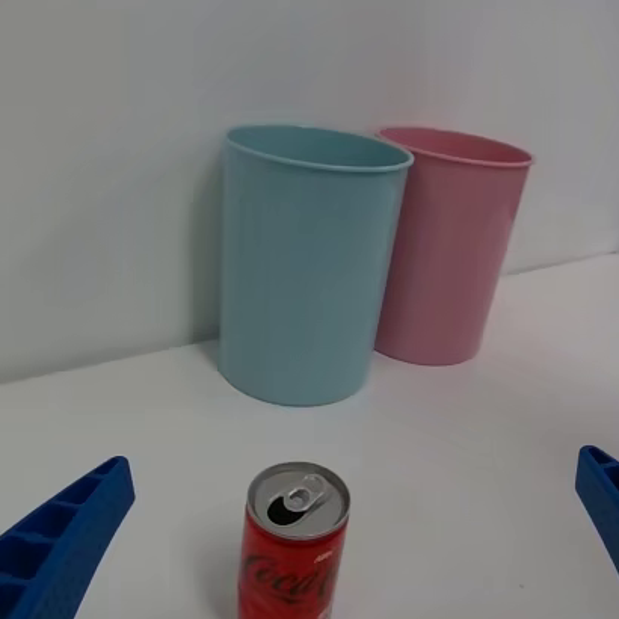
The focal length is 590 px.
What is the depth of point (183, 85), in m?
0.50
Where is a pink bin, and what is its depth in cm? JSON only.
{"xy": [459, 210], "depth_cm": 55.7}
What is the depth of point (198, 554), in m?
0.38
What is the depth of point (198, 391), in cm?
54.0
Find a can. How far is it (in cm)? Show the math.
Pixel: (293, 542)
Edge pixels: (241, 558), (337, 570)
Size in pixels = √((337 - 241)² + (570 - 558)²) = 97 px
Actual size ≈ 4.9 cm
Distance from the camera = focal length · actual size / size in pixels = 590 · 4.9 / 97 = 29.8 cm
